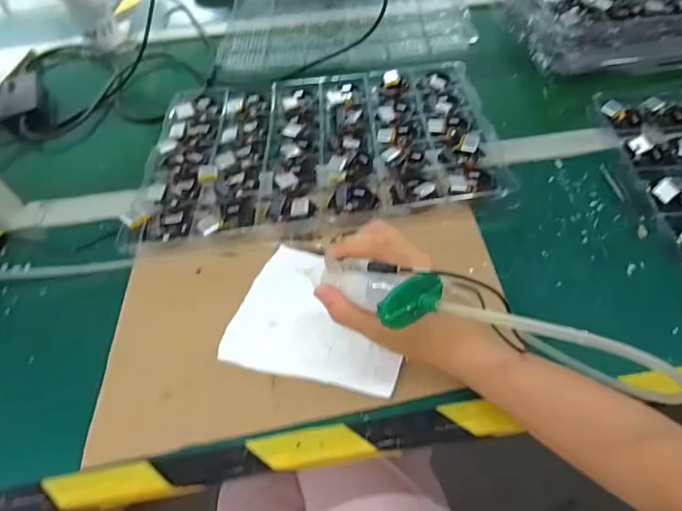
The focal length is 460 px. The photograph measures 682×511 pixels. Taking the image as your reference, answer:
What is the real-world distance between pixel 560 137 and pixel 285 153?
358mm

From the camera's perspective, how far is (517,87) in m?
0.767

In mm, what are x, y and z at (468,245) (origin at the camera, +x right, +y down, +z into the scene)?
(137, -11, 480)

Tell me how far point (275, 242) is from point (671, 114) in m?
0.531

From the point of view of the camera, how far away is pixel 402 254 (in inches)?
13.52

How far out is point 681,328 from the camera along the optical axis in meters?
0.393

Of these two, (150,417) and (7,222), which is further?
(7,222)

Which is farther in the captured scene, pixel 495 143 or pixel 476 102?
pixel 476 102

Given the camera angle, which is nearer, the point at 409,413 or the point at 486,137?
the point at 409,413

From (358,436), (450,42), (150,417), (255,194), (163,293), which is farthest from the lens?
(450,42)

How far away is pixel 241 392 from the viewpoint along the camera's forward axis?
43.0 centimetres

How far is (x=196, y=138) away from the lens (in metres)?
0.649

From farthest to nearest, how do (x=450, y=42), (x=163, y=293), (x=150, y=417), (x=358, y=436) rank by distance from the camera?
(x=450, y=42), (x=163, y=293), (x=150, y=417), (x=358, y=436)

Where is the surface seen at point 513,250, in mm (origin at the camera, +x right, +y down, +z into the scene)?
(183, -5, 472)

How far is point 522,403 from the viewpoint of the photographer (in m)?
0.352

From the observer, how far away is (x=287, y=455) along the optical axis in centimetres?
39.3

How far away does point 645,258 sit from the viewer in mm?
436

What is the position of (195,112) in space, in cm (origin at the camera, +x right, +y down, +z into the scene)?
(-20.7, -20.9, 68.4)

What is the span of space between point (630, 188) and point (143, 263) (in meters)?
0.545

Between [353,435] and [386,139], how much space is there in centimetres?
36.2

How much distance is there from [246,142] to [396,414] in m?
0.410

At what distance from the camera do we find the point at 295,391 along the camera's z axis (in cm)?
42.1

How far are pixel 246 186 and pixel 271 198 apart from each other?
4.4 centimetres
